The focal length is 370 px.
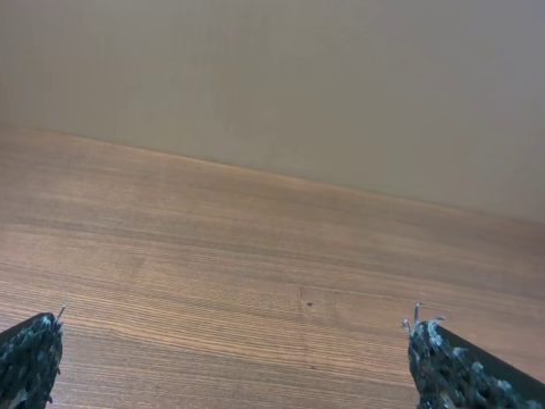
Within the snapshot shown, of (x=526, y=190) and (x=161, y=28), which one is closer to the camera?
(x=161, y=28)

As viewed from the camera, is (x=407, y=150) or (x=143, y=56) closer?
(x=143, y=56)

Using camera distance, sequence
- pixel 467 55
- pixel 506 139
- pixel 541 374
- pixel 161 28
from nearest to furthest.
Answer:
pixel 541 374 → pixel 161 28 → pixel 467 55 → pixel 506 139

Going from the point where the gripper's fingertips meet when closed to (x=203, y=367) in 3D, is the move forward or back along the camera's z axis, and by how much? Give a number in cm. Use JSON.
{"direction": "forward", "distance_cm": 18.4}

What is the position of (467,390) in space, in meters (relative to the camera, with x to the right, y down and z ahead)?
(0.039, 0.037, 0.077)

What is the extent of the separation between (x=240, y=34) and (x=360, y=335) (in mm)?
437

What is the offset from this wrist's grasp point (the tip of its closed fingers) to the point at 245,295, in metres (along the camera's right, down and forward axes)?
(-0.018, 0.055, 0.263)

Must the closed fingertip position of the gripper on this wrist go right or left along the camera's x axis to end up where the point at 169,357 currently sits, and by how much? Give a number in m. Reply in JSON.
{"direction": "left", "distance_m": 0.071}

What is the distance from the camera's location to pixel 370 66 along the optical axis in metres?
0.569

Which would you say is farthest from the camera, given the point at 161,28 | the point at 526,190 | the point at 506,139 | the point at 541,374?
the point at 526,190

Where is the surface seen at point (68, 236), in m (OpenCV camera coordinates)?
(-0.214, 0.034, 0.368)

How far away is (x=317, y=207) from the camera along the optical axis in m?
0.558

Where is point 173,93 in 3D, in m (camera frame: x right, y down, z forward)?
(-0.159, -0.176, 0.574)

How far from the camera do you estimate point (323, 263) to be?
0.437 meters

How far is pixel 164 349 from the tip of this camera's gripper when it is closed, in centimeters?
21.9

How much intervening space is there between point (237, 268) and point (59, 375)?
0.192 meters

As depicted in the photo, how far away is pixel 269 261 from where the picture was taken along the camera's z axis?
415mm

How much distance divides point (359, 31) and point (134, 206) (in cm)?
40.2

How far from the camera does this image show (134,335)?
0.286 m

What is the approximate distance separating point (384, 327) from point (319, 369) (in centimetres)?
9.4

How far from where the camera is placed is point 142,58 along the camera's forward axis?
1.795 feet

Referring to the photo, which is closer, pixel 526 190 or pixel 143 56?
pixel 143 56

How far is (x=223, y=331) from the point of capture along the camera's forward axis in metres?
0.313

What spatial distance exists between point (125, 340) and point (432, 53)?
21.99 inches

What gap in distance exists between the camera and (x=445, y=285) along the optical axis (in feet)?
1.494

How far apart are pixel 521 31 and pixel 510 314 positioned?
1.310 ft

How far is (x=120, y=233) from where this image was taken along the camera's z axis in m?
0.393
